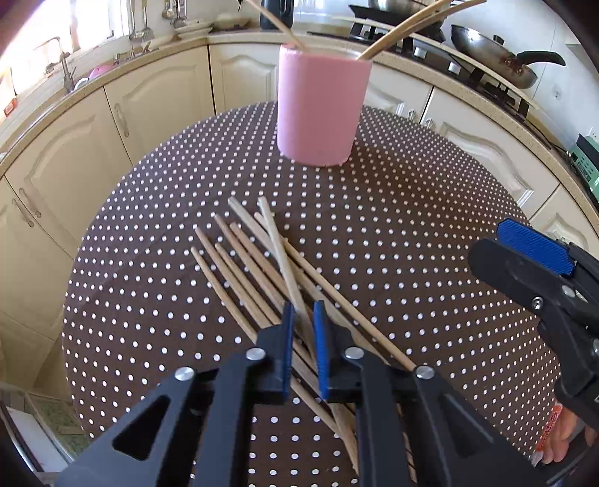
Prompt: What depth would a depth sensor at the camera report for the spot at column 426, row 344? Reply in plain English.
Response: Its depth is about 0.129 metres.

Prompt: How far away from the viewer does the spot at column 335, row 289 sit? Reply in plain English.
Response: Close to 0.143 metres.

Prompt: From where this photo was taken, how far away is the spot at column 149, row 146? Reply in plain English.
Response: Looks like 0.678 metres.

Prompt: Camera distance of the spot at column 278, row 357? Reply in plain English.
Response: I'd say 0.079 metres.

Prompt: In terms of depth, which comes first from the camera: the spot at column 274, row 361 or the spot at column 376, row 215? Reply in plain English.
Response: The spot at column 274, row 361 is nearer.

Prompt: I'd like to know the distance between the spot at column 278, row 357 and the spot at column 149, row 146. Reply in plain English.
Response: roughly 0.941 metres

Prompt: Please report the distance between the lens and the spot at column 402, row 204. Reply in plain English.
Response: It's 0.197 metres away.

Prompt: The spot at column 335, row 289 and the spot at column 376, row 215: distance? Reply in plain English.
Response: Best guess: 0.081 metres.

